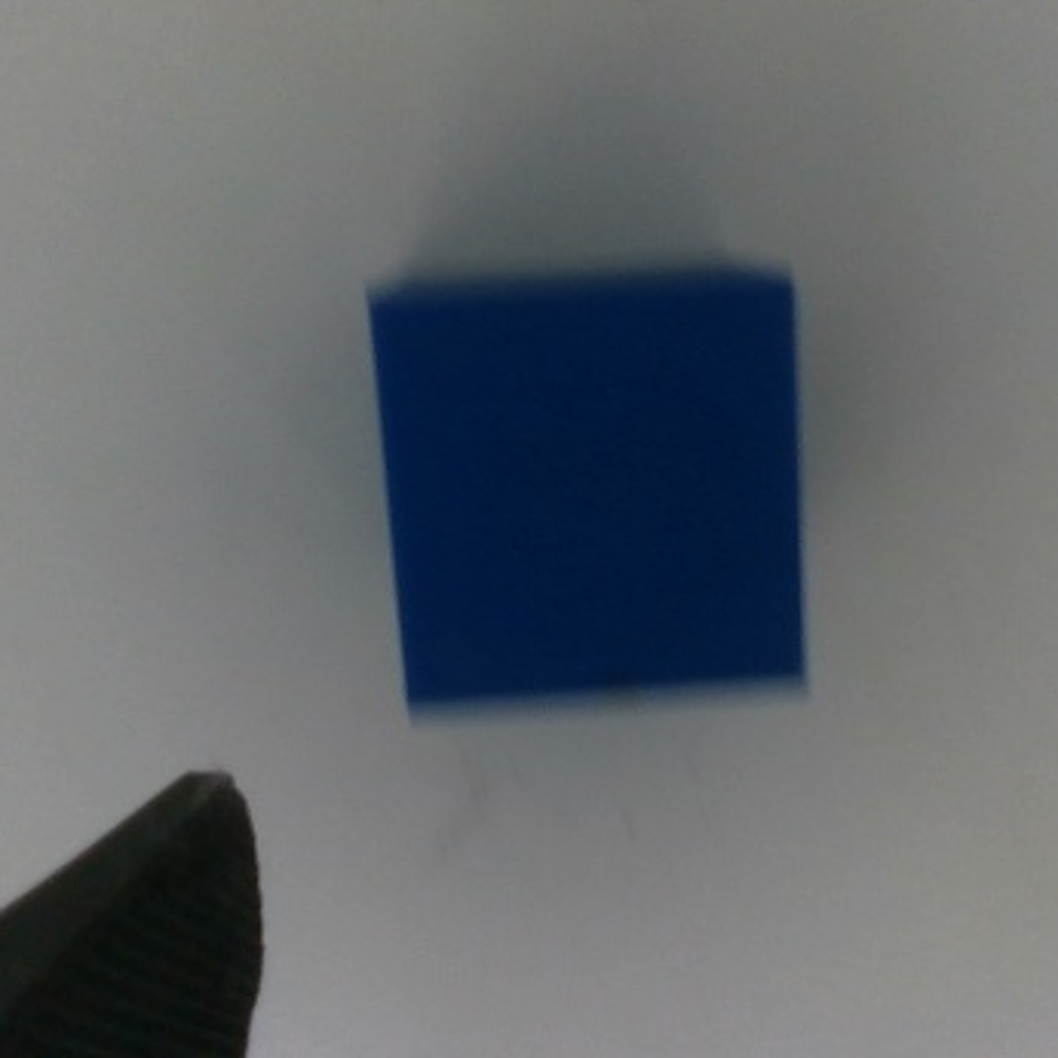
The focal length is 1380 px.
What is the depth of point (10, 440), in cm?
21.5
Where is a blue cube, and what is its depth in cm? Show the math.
Pixel: (584, 394)
Endpoints: (390, 496), (794, 466)
Apparent size = sqrt((794 - 390)**2 + (496 - 466)**2) = 405 px
Real size ~ 5.0 cm
Distance from the camera = focal length * real size / apparent size = 1380 * 5.0 / 405 = 17.0 cm
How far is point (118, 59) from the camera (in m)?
0.205
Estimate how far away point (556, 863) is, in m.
0.237
